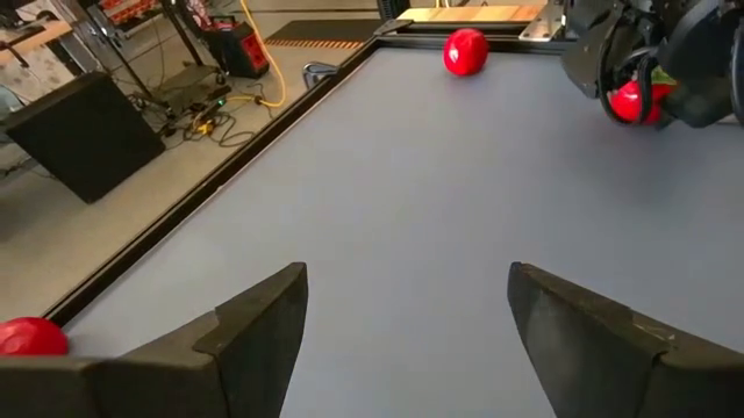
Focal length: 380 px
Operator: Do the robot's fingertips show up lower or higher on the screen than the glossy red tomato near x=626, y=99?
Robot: Lower
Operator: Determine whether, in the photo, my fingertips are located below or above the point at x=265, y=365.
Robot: Above
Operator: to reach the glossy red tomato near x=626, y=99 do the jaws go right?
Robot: Yes
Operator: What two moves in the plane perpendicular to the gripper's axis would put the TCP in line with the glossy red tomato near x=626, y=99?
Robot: Right by 24.5 cm and up by 3.5 cm
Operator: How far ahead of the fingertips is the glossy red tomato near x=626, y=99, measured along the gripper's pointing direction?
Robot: 30.2 cm
